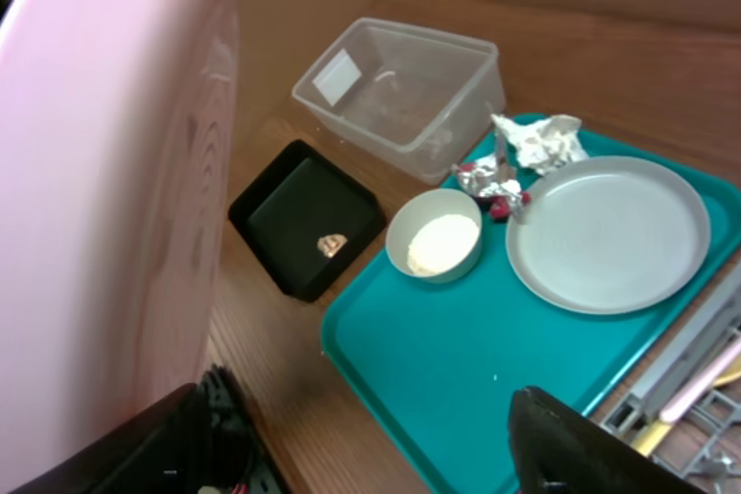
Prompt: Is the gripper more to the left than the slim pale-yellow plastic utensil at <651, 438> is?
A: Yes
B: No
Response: A

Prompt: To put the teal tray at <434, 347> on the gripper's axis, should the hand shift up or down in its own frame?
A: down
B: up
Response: A

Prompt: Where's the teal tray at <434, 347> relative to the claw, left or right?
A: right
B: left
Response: A

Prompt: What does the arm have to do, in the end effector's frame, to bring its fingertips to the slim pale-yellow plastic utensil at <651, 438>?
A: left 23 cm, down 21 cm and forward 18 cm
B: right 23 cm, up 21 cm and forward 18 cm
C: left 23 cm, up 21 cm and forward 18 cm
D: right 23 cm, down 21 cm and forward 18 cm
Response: D

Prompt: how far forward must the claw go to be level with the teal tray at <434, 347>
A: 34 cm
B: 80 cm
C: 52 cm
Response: A

